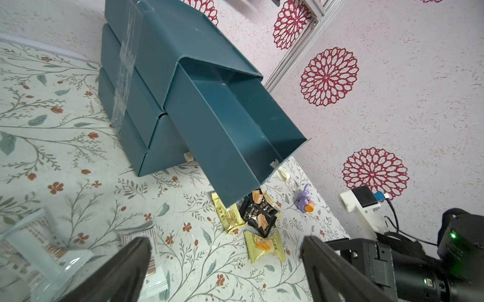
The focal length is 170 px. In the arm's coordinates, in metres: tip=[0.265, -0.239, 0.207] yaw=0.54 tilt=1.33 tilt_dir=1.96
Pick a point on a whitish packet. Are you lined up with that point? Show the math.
Whitish packet: pixel (34, 256)
Going straight down, the gripper lands at: (143, 299)
Error right in the image ≈ -0.123 m
Error up in the image ≈ 0.022 m
Image right, in the arm's axes = (cos(yaw), sin(yaw)) = (cos(0.54), sin(0.54)) = (0.858, 0.514)
Image up, in the arm's axes = (-sin(yaw), cos(yaw)) = (-0.514, 0.858)
Move = error right · image right + error up · image up = -0.123 · (0.858, 0.514) + 0.022 · (-0.514, 0.858) = (-0.117, -0.044) m
New position = tip + move = (0.265, -0.239) + (-0.117, -0.044) = (0.148, -0.283) m
Distance to move = √((-0.117)² + (-0.044)²) = 0.125 m
Lined up (within 0.02 m)? 0.125 ≥ 0.02, so no
